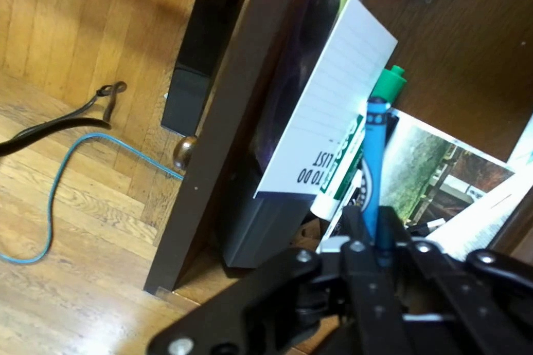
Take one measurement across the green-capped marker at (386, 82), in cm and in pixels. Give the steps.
True size ≈ 1.7 cm
Endpoints: (378, 78), (400, 91)
Size in the image = sqrt((400 - 378)^2 + (91 - 78)^2) = 26 px
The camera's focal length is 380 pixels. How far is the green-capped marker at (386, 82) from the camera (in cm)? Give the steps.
Distance from the camera = focal length * true size / size in the image = 380 * 1.7 / 26 = 24.8 cm
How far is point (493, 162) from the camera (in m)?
0.275
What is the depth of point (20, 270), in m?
1.088
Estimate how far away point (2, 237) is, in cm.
105.4
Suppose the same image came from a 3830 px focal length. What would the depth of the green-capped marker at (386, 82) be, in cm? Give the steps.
Distance from the camera = focal length * true size / size in the image = 3830 * 1.7 / 26 = 250.4 cm
